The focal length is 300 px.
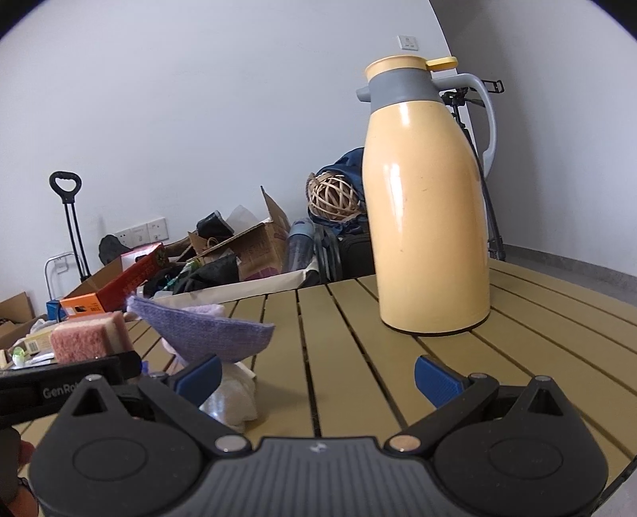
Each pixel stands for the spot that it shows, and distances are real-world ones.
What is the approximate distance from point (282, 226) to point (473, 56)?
248.5cm

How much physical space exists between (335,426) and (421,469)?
163mm

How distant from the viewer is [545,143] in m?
1.538

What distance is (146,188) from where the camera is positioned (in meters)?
1.010

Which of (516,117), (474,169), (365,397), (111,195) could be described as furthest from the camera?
(516,117)

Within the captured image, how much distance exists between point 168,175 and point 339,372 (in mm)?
1100

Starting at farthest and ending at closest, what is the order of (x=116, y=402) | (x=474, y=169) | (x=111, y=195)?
1. (x=111, y=195)
2. (x=474, y=169)
3. (x=116, y=402)

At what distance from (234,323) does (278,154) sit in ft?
3.379

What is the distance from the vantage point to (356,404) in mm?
217

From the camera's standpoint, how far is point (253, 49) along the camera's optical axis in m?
0.915

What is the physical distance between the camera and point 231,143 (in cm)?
101.7

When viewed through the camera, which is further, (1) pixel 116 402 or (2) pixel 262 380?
(2) pixel 262 380

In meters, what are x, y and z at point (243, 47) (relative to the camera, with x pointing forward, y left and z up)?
(0.906, 0.316, 1.001)

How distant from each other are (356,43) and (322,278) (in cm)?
111.3

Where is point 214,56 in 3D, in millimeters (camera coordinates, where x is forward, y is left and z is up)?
(899, 438, 959)

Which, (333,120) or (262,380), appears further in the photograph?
(333,120)

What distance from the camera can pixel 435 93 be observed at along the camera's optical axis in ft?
0.844

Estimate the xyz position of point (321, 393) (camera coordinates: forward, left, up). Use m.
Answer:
(0.240, -0.001, -0.091)

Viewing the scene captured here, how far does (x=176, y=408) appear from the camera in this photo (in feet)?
0.221

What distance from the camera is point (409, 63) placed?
9.76 inches

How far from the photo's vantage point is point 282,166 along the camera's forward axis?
3.489 ft

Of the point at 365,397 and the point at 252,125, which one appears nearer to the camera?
the point at 365,397

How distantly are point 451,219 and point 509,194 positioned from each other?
92.36 inches
